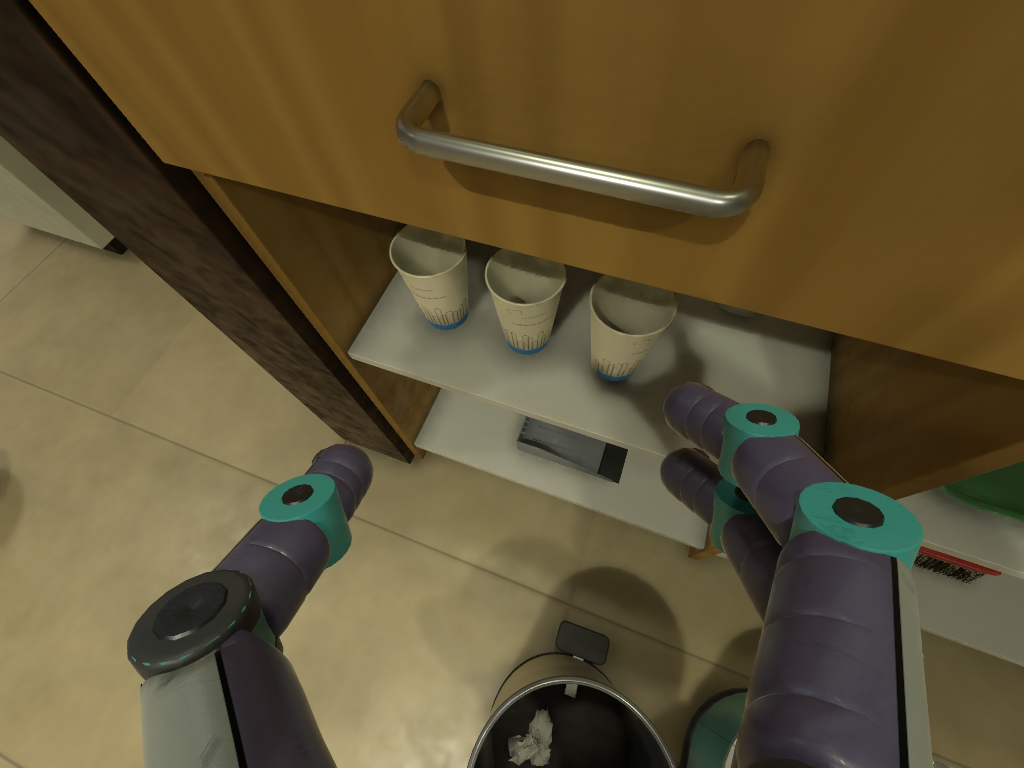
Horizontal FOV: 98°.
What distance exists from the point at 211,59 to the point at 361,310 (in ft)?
1.29

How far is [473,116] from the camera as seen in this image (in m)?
0.20

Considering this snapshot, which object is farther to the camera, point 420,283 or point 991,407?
point 420,283

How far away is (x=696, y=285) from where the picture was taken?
0.798ft

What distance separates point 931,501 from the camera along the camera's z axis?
1.604ft

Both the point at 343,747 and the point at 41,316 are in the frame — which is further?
the point at 41,316

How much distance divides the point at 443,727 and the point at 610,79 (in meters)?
0.99

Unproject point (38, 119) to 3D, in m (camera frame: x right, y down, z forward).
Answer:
(-0.359, -0.201, 0.339)

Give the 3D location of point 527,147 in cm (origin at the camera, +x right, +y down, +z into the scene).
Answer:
(0.7, -11.0, 20.8)

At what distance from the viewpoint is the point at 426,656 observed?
85.8cm

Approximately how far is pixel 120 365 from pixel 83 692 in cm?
75.7

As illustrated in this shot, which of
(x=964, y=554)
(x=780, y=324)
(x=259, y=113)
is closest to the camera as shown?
(x=259, y=113)

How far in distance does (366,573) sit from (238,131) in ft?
2.85

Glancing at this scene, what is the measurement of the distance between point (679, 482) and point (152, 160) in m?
0.43

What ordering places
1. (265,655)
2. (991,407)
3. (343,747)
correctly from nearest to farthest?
(265,655)
(991,407)
(343,747)

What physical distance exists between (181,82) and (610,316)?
44.0 centimetres

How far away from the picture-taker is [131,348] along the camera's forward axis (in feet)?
3.99

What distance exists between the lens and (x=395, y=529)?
96.8 centimetres

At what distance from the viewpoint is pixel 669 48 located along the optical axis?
0.506 ft

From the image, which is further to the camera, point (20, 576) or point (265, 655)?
point (20, 576)

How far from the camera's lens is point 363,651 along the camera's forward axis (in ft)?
2.84

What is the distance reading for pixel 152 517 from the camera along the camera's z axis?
1.00 metres

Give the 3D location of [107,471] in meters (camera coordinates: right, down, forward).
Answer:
(-0.958, 0.207, 1.059)
